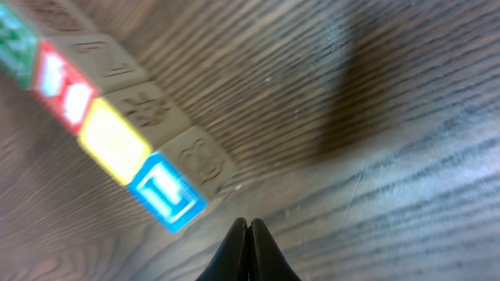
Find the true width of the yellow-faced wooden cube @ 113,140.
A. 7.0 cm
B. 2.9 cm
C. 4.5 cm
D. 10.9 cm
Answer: B. 2.9 cm
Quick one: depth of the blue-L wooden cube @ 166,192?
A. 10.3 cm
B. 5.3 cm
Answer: A. 10.3 cm
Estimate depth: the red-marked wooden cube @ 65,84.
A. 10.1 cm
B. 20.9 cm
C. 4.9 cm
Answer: A. 10.1 cm
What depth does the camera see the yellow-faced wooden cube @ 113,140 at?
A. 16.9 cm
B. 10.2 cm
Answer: B. 10.2 cm
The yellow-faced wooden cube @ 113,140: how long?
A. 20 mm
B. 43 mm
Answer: B. 43 mm
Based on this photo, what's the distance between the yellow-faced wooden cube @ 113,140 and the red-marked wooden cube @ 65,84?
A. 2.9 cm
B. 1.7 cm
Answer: A. 2.9 cm
